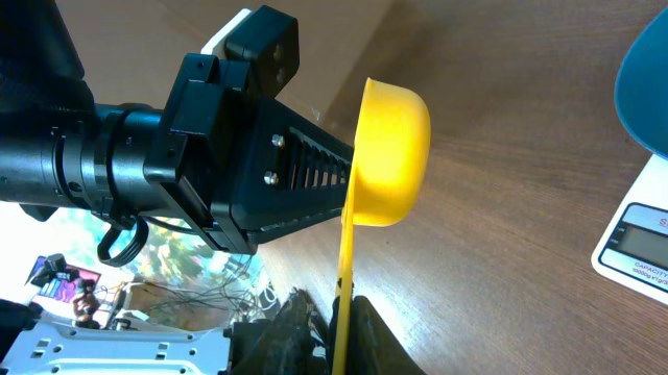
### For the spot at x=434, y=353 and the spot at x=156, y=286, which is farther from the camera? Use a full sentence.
Of the spot at x=434, y=353 and the spot at x=156, y=286, the one sitting further away is the spot at x=156, y=286.

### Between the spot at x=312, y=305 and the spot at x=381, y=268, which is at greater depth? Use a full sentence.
Between the spot at x=312, y=305 and the spot at x=381, y=268, the greater distance from the camera belongs to the spot at x=312, y=305.

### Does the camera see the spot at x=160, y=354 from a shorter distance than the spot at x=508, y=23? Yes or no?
Yes.

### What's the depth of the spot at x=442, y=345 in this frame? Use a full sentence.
Seen from the camera, the spot at x=442, y=345 lies at a depth of 36.4cm.

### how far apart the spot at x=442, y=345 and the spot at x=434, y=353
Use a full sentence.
The 3D distance between the spot at x=442, y=345 and the spot at x=434, y=353 comes to 1.3cm.

